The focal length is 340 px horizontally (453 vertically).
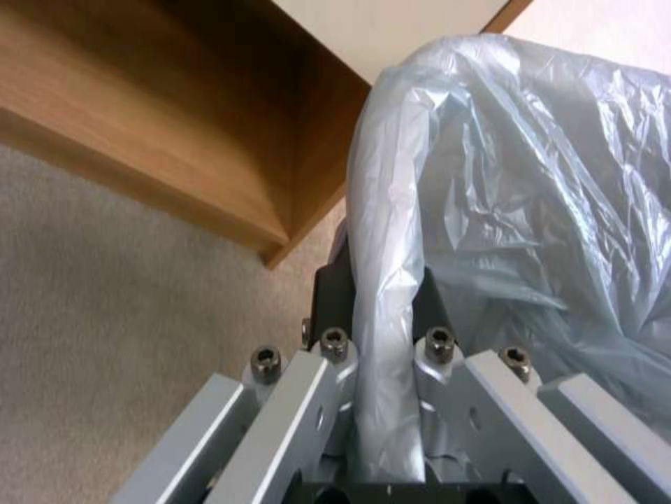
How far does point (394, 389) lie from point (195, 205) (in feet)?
1.178

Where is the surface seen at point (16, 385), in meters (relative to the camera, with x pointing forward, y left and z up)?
(0.304, 0.287, -0.090)

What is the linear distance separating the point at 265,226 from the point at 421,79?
0.328m

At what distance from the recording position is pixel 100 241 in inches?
14.84

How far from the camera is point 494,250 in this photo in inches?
7.57

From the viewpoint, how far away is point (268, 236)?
1.473ft

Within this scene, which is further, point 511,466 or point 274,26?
point 274,26

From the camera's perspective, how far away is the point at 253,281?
19.08 inches

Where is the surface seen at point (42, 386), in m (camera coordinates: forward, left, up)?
(0.314, 0.273, -0.093)

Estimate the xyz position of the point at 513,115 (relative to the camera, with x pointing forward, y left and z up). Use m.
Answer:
(0.164, -0.086, 0.049)

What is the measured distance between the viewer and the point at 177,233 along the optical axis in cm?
43.3

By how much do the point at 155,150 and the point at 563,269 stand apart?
0.386 metres

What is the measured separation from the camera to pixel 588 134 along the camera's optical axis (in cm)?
16.7

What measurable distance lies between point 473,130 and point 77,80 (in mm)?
384

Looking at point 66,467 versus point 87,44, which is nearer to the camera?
point 66,467

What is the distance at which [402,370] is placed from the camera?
100 mm

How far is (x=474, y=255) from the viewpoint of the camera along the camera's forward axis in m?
0.194

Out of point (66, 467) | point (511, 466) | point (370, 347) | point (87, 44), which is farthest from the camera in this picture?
point (87, 44)

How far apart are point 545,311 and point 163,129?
39.4 centimetres

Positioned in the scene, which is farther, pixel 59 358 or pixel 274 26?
pixel 274 26

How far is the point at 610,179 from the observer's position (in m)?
0.171

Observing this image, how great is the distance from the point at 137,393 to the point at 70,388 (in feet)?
0.191

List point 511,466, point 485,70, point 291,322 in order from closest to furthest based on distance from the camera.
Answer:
1. point 511,466
2. point 485,70
3. point 291,322
